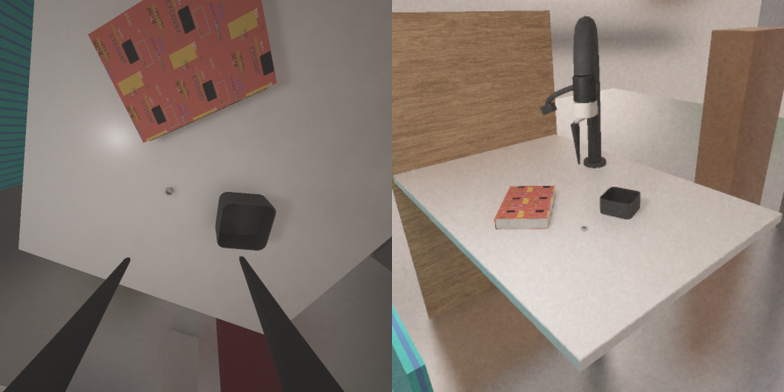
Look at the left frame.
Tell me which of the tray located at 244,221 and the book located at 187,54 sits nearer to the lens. The book
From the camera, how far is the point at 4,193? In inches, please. 46.5 in
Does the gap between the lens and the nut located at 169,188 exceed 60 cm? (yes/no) No
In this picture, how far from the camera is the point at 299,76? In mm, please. 238 mm
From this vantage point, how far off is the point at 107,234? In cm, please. 37.7 cm
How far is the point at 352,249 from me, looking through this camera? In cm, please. 36.5 cm
